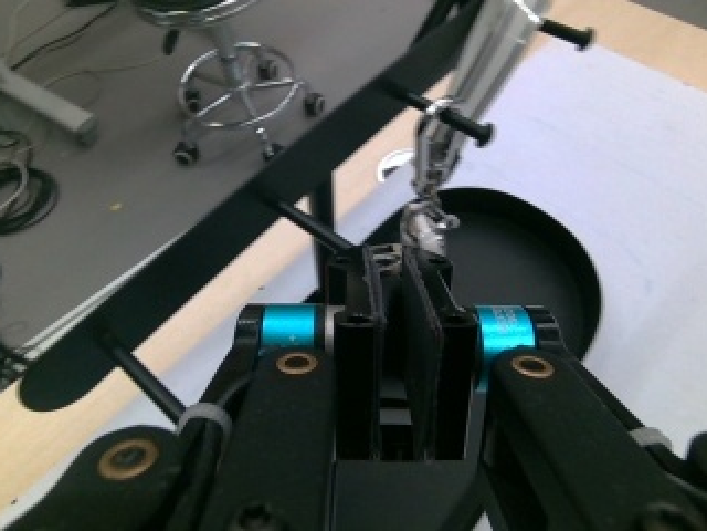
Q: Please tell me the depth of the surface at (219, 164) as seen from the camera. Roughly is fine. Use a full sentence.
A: The camera sees the surface at (219, 164) at a depth of 1254 millimetres.
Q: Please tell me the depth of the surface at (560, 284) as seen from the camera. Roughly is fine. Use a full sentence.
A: The camera sees the surface at (560, 284) at a depth of 338 millimetres.
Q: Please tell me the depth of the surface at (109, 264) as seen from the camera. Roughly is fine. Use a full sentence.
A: The camera sees the surface at (109, 264) at a depth of 1121 millimetres.
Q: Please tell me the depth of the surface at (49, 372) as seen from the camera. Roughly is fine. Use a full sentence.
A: The camera sees the surface at (49, 372) at a depth of 127 millimetres.
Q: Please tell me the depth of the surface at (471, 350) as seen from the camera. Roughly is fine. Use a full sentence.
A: The camera sees the surface at (471, 350) at a depth of 80 millimetres.
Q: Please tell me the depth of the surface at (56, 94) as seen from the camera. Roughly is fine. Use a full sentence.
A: The camera sees the surface at (56, 94) at a depth of 1425 millimetres.
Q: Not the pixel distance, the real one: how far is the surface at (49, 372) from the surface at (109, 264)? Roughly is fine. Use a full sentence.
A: In the real scene, the surface at (49, 372) and the surface at (109, 264) are separated by 1113 millimetres, point to point.
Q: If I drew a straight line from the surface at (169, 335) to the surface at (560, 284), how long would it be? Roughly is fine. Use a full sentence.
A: The estimated distance from the surface at (560, 284) to the surface at (169, 335) is 283 millimetres.
